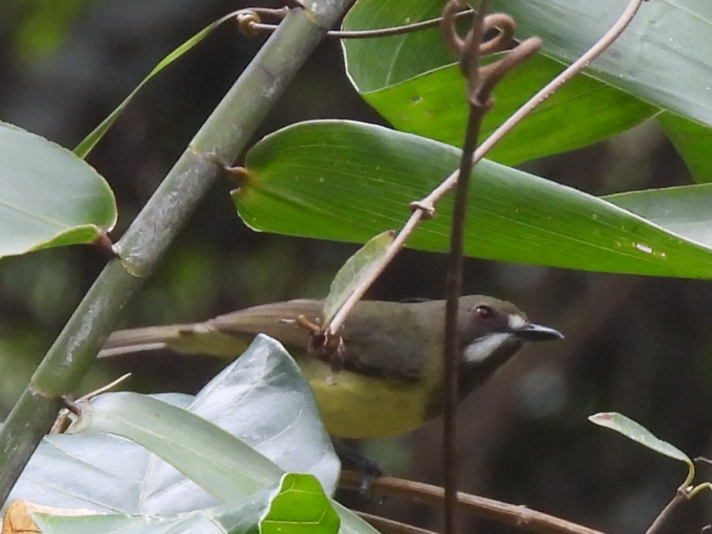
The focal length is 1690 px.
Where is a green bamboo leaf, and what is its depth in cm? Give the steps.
Position in the image: (158, 68)
Endpoints: (74, 152), (236, 11)
Apparent size = sqrt((236 - 74)^2 + (152 - 11)^2) = 215 px
Actual size ≈ 6.1 cm
Depth = focal length * actual size / apparent size = 1690 * 6.1 / 215 = 47.9 cm
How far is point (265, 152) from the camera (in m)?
0.48
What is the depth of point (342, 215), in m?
0.48
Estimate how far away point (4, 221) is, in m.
0.43
